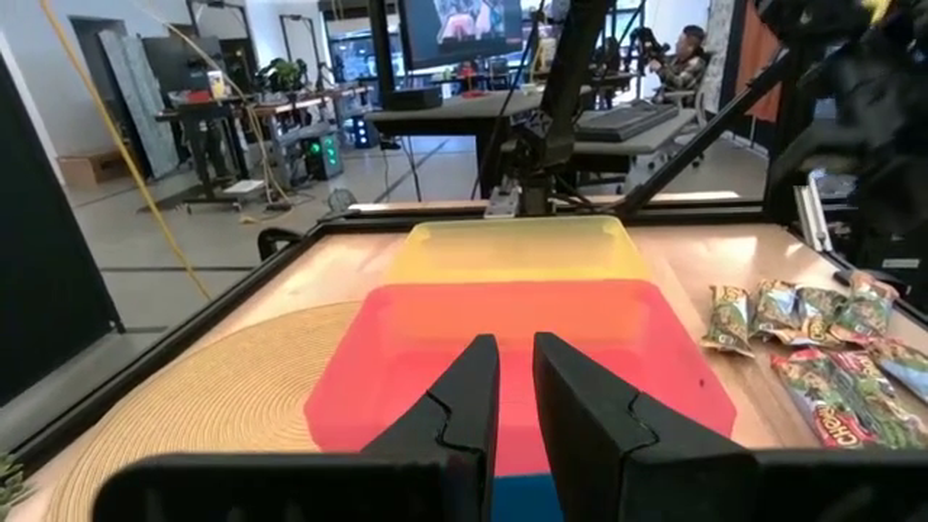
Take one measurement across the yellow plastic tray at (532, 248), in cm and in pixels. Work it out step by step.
Real span ≈ 27.1 cm
Edge pixels: (400, 252), (633, 247)
Span in the image = √((633 − 400)² + (252 − 247)²) = 233 px
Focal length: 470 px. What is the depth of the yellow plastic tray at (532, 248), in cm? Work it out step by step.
Depth = focal length × real span ÷ span in the image = 470 × 27.1 ÷ 233 = 54.7 cm
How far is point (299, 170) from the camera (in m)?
4.645
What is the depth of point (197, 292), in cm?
279.7
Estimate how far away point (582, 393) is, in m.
0.075
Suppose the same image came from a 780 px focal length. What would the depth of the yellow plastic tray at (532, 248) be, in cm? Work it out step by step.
Depth = focal length × real span ÷ span in the image = 780 × 27.1 ÷ 233 = 90.7 cm
